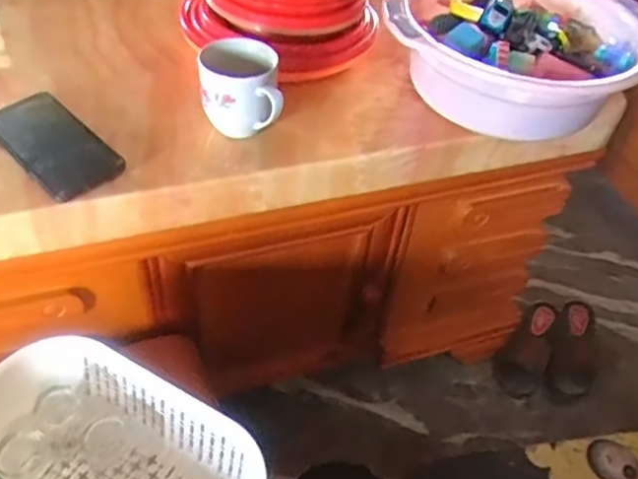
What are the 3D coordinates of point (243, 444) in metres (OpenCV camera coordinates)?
(-0.068, 0.183, 0.574)

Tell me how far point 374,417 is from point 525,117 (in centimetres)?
58.2

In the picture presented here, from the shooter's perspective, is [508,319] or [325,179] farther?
[508,319]

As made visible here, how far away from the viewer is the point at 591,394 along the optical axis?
1.10 meters

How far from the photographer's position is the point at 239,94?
62.3cm

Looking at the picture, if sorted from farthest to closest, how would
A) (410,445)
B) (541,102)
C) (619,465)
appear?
(410,445), (619,465), (541,102)

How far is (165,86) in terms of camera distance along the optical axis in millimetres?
727

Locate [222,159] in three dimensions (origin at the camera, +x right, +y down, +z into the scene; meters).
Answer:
(-0.101, -0.083, 0.662)

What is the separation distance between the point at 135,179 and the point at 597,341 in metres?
0.92

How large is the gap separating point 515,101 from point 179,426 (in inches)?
18.56

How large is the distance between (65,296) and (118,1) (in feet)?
1.33

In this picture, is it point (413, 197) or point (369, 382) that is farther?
point (369, 382)

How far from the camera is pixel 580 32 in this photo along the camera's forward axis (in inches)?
32.53

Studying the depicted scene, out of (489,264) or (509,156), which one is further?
(489,264)

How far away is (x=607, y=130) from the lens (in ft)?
2.48

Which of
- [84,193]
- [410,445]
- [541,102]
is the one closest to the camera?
[84,193]

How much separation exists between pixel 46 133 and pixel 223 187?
0.607ft

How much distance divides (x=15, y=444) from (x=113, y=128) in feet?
1.04

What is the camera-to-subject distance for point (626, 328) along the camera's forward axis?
3.972 ft

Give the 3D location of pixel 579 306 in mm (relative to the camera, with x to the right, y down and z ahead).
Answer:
(504, 129, 1233)

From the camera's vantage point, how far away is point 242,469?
58.7cm

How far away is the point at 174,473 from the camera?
0.64m

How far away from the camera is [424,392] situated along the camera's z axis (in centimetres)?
106.7
